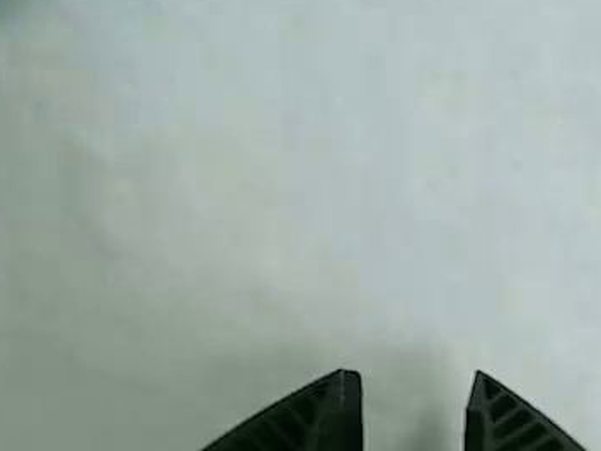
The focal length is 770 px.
From the look of it, the spot at x=9, y=159 is 164 millimeters from the camera.
From the viewpoint of this photo, the spot at x=390, y=63 is 157 millimeters away.
Seen from the camera, the spot at x=84, y=203 lies at a depth of 161 millimeters.
From the look of it, the spot at x=358, y=281 is 154 millimeters from the camera.
The spot at x=53, y=4 has a depth from the camera of 167 millimeters.
The range from the camera to the spot at x=43, y=171 is 163 millimeters.
The distance between the camera and the spot at x=130, y=349 comes out to 157 millimeters.
